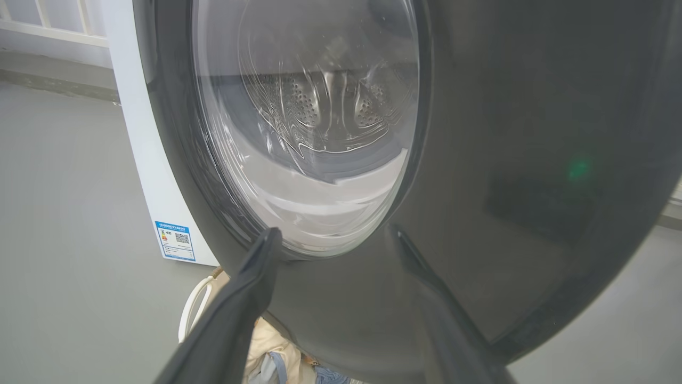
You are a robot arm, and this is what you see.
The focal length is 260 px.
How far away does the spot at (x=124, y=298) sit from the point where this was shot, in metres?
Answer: 0.438 metres.
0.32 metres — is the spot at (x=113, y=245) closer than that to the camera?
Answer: No
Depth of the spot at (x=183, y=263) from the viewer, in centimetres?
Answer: The depth is 50.2 centimetres.
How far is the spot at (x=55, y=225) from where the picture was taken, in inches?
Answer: The depth is 18.8 inches.
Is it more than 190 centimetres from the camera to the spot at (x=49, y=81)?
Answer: No
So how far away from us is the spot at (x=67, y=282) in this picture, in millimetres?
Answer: The camera is 424 millimetres from the spot at (x=67, y=282).
